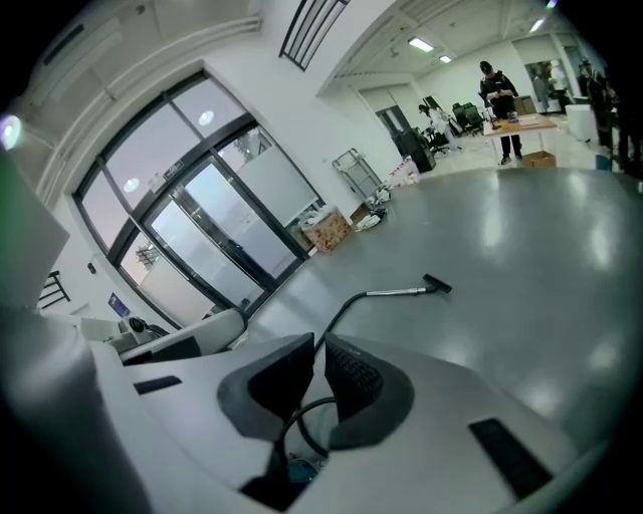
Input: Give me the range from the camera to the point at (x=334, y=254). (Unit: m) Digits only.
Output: 2.249
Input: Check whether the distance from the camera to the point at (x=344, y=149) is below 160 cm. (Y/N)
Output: N
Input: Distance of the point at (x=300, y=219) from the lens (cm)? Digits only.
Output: 264.1
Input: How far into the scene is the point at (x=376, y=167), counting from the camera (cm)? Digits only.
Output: 275.1
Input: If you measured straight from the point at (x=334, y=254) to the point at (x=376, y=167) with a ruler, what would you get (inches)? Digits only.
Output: 84.1
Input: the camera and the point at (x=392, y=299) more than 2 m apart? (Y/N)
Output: N
